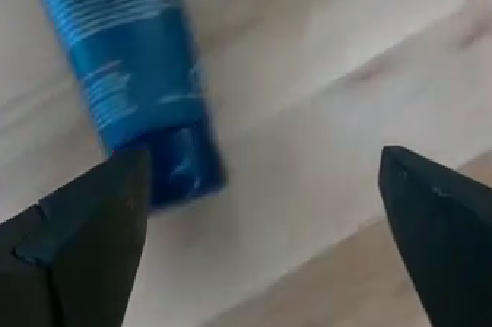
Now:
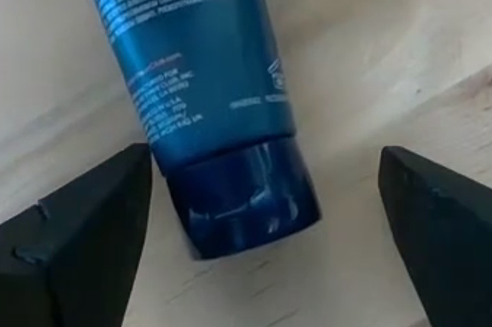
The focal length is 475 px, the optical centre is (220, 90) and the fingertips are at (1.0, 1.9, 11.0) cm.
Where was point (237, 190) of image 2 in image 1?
[165, 161]
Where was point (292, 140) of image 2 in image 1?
[207, 125]
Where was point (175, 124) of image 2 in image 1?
[117, 115]
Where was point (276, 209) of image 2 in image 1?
[192, 177]
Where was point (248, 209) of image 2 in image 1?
[171, 177]
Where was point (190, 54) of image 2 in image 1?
[128, 61]
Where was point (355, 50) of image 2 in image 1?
[258, 55]
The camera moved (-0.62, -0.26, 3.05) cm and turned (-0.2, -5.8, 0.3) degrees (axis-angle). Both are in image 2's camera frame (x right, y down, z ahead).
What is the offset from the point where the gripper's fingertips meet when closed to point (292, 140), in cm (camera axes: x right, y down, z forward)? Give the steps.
Match in image 1: (207, 125)
Lens distortion: small
With the camera's turn undone = (207, 125) rotated by (0.2, 5.8, -0.3) degrees = (255, 123)
Shift in x = 255 - 292 = -37 px
Pixels from centre = 255 - 220 = 35 px
Depth = (focal length * move right - pixels from centre * move ahead) / shift = (475 * (-0.62) - 35 * 3.05) / (-37) = (-294.5 - 106.75) / (-37) = -401.25 / (-37) = 10.8 cm
Right of the camera = (x - centre x) * depth / focal length = (292 - 220) * 10.8 / 475 = 1.6 cm
Down from the camera = (y - centre y) * depth / focal length = (140 - 90) * 10.8 / 475 = 1.1 cm
From the fingertips = (right, down, depth) - fingertips = (1.6, 1.1, 10.8) - (1.0, 1.9, 11.0) = (0.6, -0.8, -0.2) cm
Between the fingers? yes
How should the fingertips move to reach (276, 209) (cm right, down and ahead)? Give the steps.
Match in image 1: (192, 177)
Lens distortion: small
With the camera's turn undone = (192, 177) rotated by (0.2, 5.8, -0.3) degrees = (241, 175)
Shift in x = 241 - 276 = -35 px
Pixels from centre = 241 - 220 = 21 px
Depth = (focal length * move right - pixels from centre * move ahead) / shift = (475 * (-0.62) - 21 * 3.05) / (-35) = (-294.5 - 64.05) / (-35) = -358.55 / (-35) = 10.2 cm
Right of the camera = (x - centre x) * depth / focal length = (276 - 220) * 10.2 / 475 = 1.2 cm
Down from the camera = (y - centre y) * depth / focal length = (209 - 90) * 10.2 / 475 = 2.6 cm
From the fingertips = (right, down, depth) - fingertips = (1.2, 2.6, 10.2) - (1.0, 1.9, 11.0) = (0.2, 0.7, -0.8) cm
Between the fingers? yes
